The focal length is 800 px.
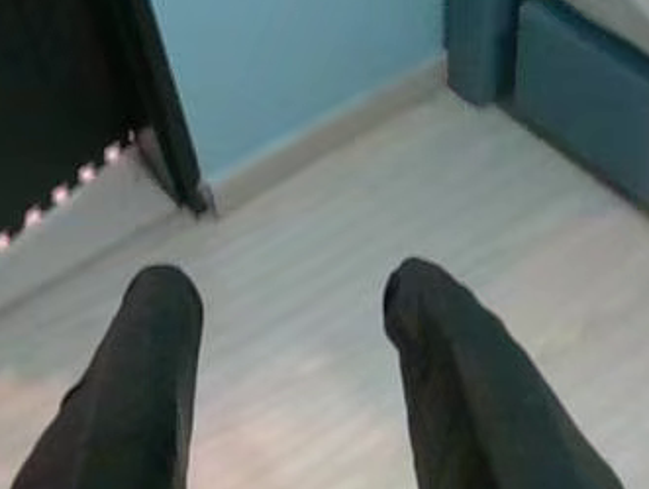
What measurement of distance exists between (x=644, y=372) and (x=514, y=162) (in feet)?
1.044

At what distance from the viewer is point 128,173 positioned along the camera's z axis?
1153 mm

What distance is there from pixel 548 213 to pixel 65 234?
2.111ft

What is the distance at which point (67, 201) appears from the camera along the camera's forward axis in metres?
1.134

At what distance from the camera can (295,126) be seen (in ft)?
3.587

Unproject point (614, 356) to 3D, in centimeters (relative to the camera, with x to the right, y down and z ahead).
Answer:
(31.3, 12.0, 92.4)

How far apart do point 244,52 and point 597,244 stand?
1.583 feet

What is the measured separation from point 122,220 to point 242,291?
0.219m

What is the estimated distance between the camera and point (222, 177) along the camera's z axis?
107.0 centimetres

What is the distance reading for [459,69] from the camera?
115.9cm

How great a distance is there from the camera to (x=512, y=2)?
1.014 meters

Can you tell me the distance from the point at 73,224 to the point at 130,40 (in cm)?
35.6

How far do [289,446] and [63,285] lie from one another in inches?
14.90

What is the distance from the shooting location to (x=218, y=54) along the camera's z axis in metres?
0.922

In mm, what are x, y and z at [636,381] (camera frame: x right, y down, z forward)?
(329, 144, 908)

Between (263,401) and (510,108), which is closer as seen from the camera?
(263,401)

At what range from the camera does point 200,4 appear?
86.1 centimetres

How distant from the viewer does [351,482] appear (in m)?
0.866

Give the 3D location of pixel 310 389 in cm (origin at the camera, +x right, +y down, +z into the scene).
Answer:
(-1.8, 16.4, 93.0)
